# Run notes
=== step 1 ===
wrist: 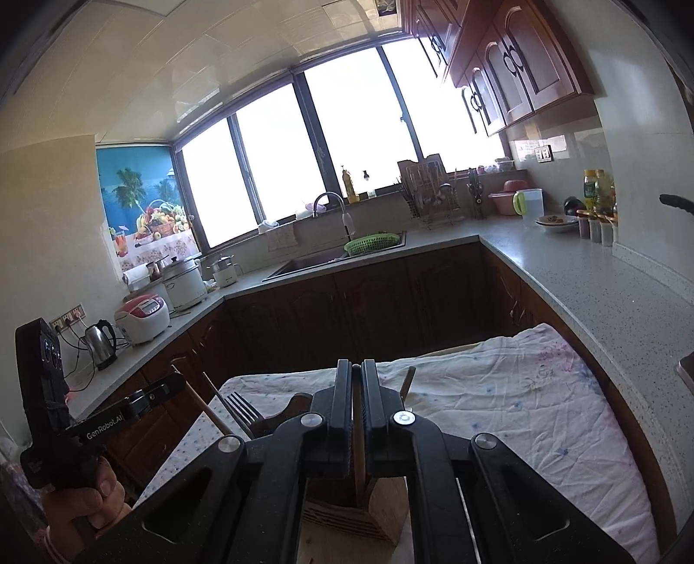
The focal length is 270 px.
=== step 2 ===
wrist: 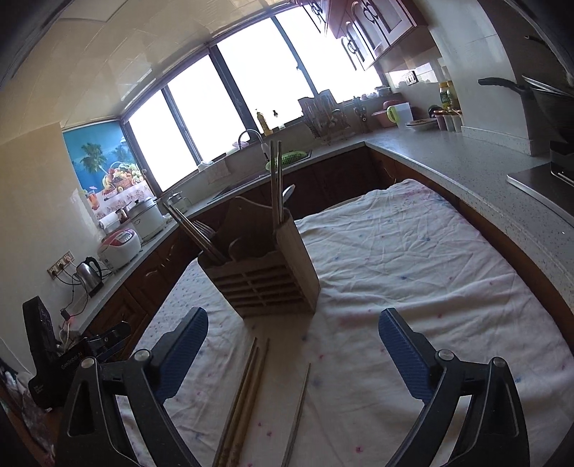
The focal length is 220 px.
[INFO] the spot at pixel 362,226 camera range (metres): 0.46
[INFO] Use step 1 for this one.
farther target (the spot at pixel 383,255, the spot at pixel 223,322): spot at pixel 223,322
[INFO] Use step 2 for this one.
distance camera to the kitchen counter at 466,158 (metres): 0.40
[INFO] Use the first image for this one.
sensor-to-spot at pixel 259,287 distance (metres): 1.40
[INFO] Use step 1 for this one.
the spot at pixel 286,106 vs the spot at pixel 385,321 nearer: spot at pixel 385,321
